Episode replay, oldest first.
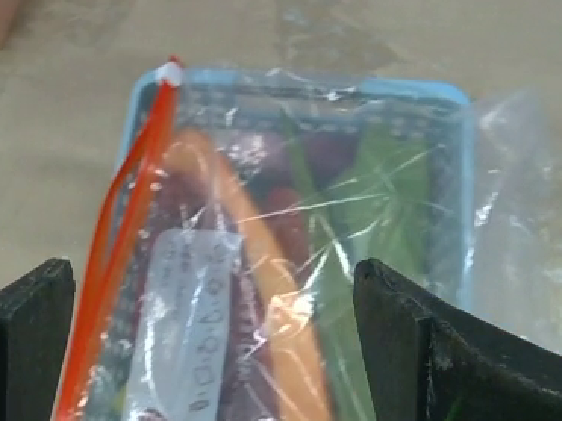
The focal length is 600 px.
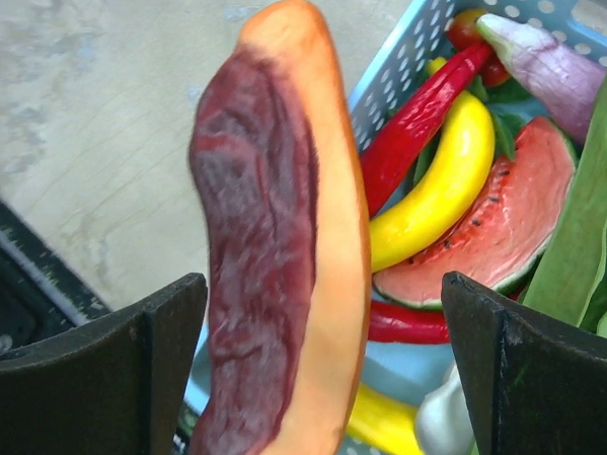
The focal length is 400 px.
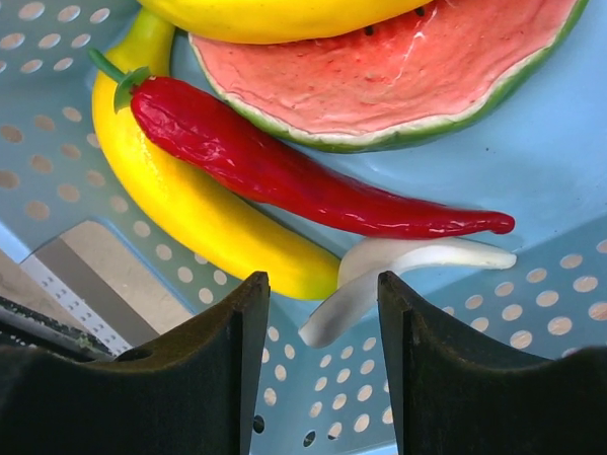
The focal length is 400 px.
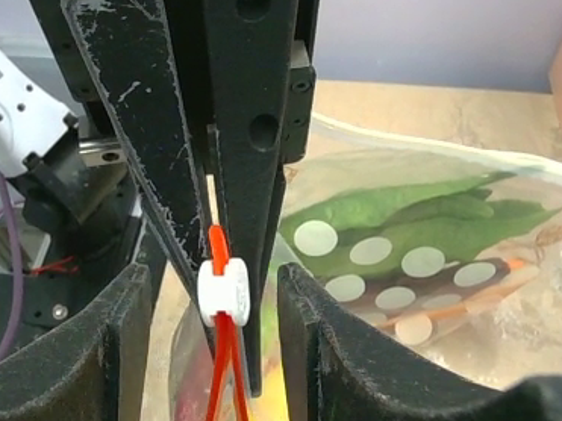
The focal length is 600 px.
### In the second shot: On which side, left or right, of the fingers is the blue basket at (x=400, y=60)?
Confirmed: right.

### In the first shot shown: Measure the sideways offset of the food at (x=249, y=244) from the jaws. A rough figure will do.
2 cm right, more or less.

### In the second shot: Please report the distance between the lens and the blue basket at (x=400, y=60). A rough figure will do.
Somewhere near 21 cm.

